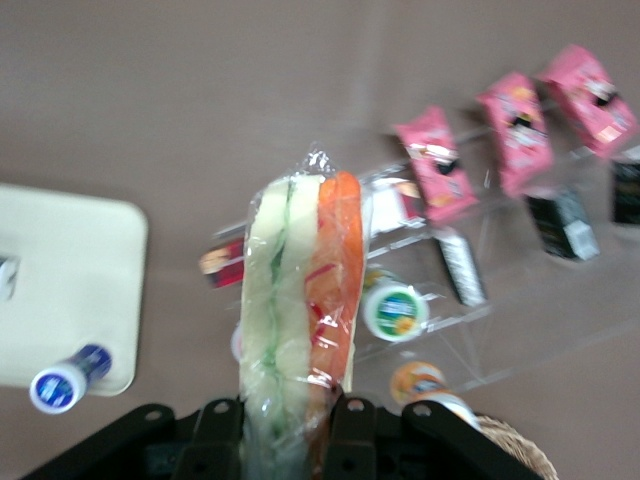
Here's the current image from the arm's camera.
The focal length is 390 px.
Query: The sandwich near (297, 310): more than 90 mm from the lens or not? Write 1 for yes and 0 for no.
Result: 1
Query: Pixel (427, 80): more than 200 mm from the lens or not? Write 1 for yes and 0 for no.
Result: 1
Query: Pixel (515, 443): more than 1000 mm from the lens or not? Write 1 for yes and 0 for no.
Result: 0
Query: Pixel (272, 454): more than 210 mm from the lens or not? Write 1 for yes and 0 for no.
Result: 0
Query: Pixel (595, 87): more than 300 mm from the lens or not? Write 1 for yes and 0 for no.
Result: 1
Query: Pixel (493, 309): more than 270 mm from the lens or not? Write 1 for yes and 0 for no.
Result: 1
